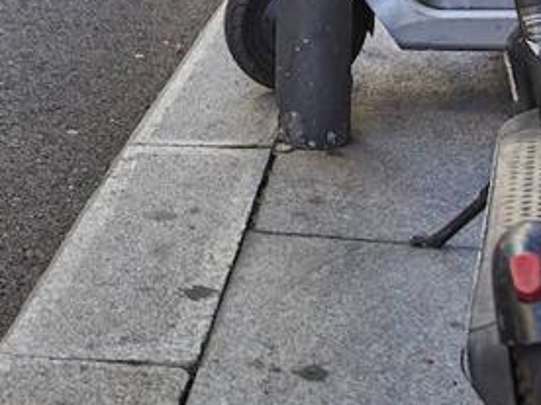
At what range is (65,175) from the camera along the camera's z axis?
5355 millimetres

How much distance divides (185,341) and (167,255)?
525mm

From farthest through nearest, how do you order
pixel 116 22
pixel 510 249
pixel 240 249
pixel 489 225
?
pixel 116 22 → pixel 240 249 → pixel 489 225 → pixel 510 249

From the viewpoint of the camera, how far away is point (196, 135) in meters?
5.28

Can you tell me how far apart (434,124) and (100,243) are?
4.47 feet

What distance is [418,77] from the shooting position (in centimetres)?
582

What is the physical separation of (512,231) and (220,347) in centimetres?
102

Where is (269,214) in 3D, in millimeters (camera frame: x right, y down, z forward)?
(-2, 32, 4604)

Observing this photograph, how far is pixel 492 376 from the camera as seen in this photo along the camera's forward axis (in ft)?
9.77

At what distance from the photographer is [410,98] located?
18.3ft

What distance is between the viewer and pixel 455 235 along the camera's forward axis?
4.40 metres

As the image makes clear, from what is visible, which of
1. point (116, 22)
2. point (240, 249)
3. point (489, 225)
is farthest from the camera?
point (116, 22)

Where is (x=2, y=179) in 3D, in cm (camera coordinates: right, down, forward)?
(-84, -8, 530)

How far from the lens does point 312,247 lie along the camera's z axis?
438cm

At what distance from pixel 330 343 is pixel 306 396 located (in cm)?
26

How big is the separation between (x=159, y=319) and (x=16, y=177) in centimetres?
148

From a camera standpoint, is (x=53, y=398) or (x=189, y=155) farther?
(x=189, y=155)

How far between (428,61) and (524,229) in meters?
3.02

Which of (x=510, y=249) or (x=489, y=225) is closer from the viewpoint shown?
(x=510, y=249)

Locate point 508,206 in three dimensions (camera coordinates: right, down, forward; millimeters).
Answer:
(520, 9, 3599)

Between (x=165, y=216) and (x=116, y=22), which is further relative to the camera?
(x=116, y=22)

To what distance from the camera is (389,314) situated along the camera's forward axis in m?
3.98

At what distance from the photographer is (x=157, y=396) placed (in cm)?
363
